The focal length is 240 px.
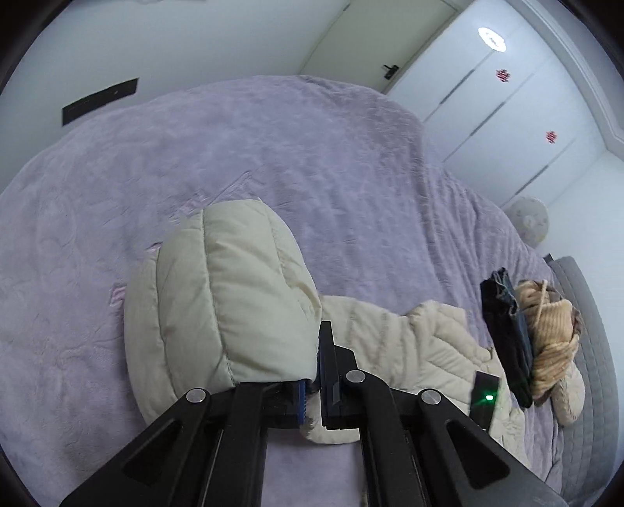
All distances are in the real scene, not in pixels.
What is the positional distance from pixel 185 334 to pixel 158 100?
1.342ft

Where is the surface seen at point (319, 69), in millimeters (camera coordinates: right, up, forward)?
(51, 2066, 1930)

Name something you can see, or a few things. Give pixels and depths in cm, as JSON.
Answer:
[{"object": "lilac bed cover", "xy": [312, 164], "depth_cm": 40.2}]

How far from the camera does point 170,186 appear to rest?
0.217 m

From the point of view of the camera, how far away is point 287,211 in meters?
0.298

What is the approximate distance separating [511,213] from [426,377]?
2.165 m

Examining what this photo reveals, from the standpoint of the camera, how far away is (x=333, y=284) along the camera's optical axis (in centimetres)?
27.5

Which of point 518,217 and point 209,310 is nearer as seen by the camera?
point 209,310

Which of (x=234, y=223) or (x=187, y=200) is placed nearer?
(x=234, y=223)

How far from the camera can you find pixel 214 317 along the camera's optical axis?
0.087 m

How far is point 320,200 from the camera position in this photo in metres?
0.352

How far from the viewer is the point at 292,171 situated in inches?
13.92

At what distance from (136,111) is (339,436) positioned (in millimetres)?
486

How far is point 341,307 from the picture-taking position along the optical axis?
226 millimetres

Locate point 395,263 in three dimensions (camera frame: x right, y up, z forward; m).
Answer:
(0.133, 0.001, 0.382)

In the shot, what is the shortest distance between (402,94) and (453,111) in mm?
455

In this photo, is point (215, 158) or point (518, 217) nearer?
point (215, 158)

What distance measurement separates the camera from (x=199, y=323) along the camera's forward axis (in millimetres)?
87
